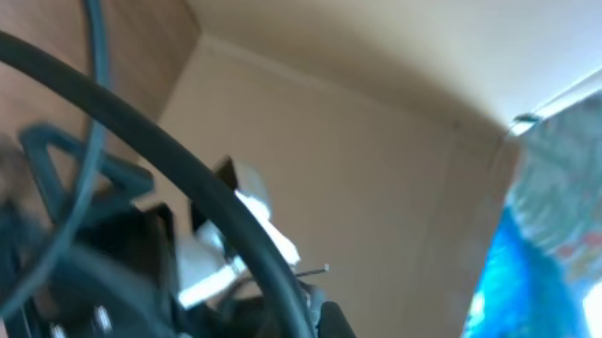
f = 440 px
The spot at (545, 89) is at a depth of 70 cm.
The segment joining the spot at (396, 286) and the spot at (234, 91) has a length of 56 cm.
Of the spot at (396, 286) and the spot at (519, 301), the lower depth value goes to the spot at (396, 286).
The distance from the camera to the spot at (234, 91) comes out to 102 cm.
